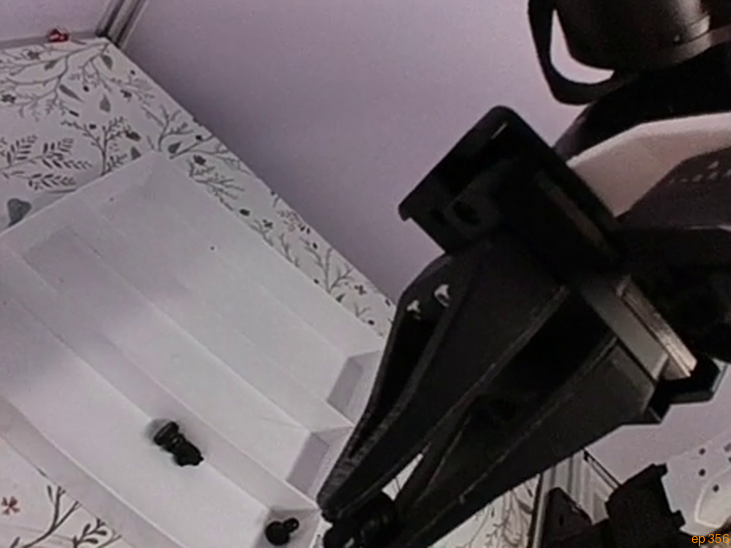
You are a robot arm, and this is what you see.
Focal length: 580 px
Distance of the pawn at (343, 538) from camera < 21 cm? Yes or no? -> yes
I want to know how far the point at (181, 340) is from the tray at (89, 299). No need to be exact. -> 7 cm
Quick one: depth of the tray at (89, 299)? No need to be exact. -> 36 cm
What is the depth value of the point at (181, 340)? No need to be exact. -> 39 cm
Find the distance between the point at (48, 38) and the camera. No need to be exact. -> 54 cm
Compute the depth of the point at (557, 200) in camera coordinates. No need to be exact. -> 14 cm
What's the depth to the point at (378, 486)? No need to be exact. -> 13 cm
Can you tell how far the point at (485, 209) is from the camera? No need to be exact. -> 14 cm
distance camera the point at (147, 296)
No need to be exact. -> 40 cm
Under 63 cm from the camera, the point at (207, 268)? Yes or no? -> yes
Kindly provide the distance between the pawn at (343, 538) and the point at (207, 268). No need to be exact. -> 35 cm
